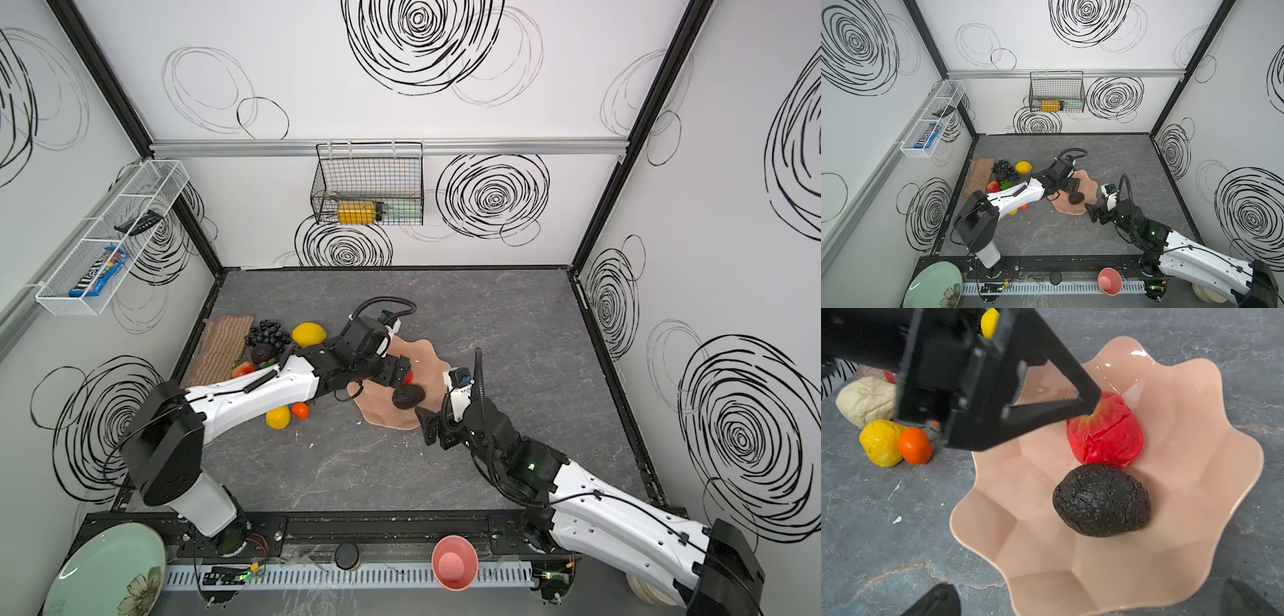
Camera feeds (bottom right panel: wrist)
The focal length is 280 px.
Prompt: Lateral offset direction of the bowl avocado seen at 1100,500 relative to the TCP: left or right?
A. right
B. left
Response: A.

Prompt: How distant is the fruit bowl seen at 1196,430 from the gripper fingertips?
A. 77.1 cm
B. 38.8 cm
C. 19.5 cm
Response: C.

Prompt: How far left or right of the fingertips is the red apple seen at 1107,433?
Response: 1.8 cm right.

